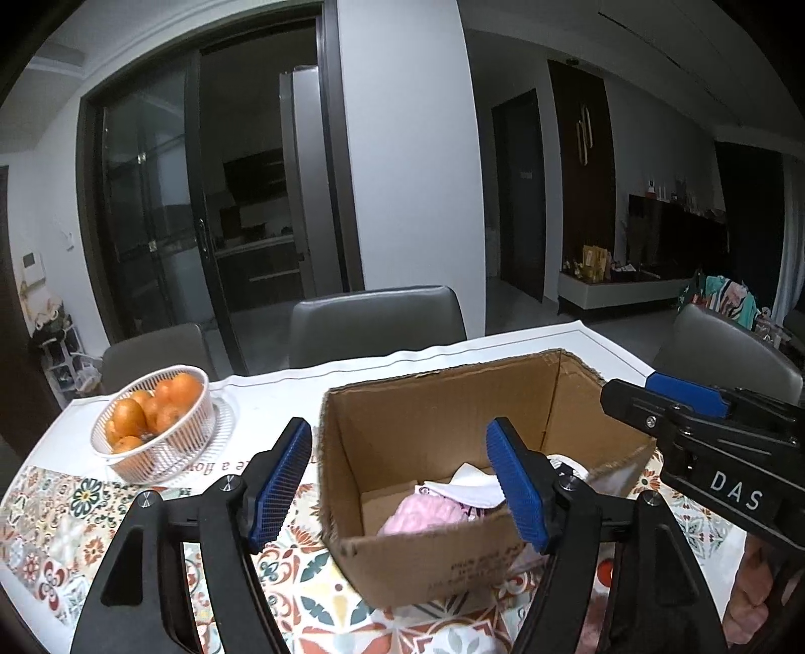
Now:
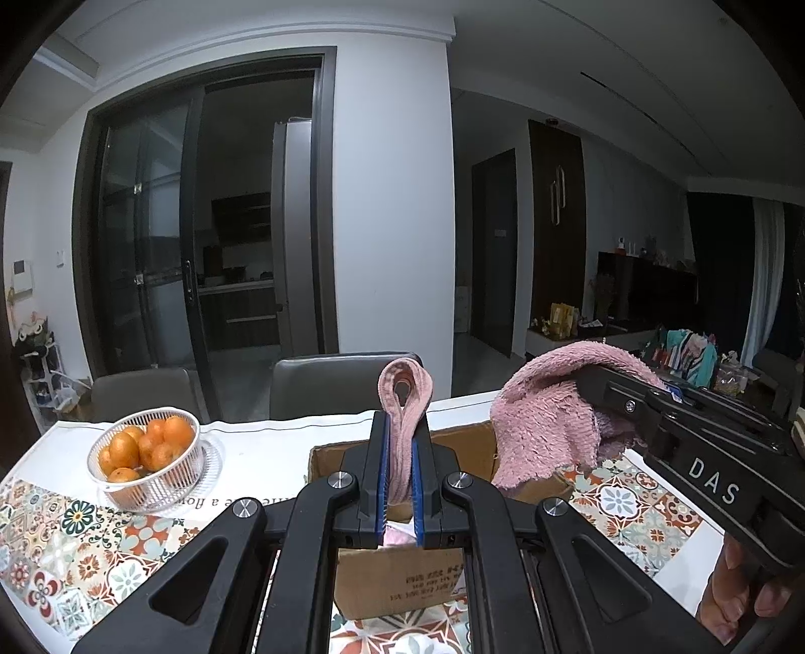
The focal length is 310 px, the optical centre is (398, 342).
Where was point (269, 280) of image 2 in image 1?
[290, 235]
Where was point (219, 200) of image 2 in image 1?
[231, 161]
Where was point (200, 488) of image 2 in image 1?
[211, 451]
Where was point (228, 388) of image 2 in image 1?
[253, 346]
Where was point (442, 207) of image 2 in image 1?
[465, 142]
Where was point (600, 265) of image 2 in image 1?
[631, 207]
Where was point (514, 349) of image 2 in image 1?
[547, 293]
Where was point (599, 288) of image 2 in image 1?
[631, 231]
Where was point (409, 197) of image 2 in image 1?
[429, 133]
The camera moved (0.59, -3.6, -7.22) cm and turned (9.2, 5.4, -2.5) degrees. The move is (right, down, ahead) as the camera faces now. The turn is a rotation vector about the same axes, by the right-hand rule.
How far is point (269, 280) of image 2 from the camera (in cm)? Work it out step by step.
Same point in image 1: (290, 235)
Lens distortion: too large to triangulate
Estimated depth: about 299.6 cm
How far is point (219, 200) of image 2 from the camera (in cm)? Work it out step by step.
Same point in image 1: (231, 161)
Lens distortion: too large to triangulate
Estimated depth: about 275.6 cm
